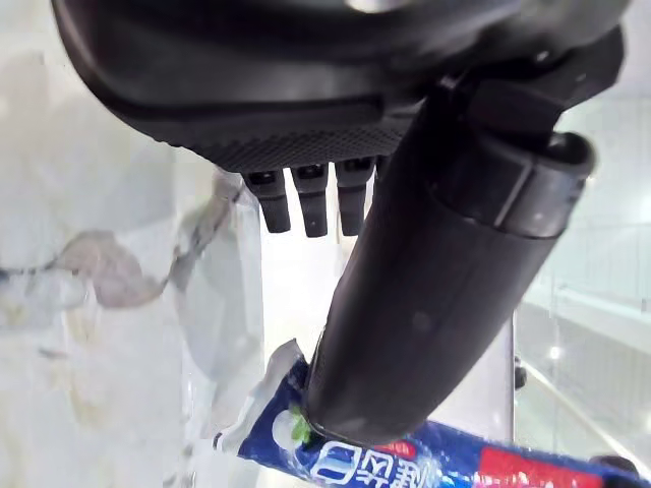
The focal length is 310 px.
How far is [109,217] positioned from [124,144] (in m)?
0.03

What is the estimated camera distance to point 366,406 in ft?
0.20

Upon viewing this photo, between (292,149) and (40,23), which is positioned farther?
(40,23)

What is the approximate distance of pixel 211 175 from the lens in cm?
14.1

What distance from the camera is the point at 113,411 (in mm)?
116

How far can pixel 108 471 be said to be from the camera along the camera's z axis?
116mm

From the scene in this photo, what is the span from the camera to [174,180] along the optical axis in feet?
0.39

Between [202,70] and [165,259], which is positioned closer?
[202,70]

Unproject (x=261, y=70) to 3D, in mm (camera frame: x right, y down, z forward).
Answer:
(-11, -28, 45)

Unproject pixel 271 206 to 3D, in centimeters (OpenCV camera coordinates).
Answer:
(-3.1, -2.3, 14.1)

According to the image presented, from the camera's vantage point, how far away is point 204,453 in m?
0.13

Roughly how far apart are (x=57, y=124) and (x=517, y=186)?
0.15m

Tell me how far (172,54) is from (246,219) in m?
0.13

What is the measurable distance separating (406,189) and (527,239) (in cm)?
1.8

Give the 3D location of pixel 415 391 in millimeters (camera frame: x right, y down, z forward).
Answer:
(14, 25, 59)

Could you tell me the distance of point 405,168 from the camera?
0.154 ft

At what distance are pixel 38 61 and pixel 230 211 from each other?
0.09 meters

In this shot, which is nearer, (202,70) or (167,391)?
(202,70)

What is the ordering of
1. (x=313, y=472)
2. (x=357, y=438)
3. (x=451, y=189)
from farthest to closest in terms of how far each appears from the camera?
1. (x=313, y=472)
2. (x=357, y=438)
3. (x=451, y=189)

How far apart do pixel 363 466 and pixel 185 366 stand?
7.6cm

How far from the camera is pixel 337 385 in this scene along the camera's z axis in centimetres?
6.3

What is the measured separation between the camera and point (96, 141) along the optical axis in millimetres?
111

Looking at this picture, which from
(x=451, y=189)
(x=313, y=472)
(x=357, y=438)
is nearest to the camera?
(x=451, y=189)
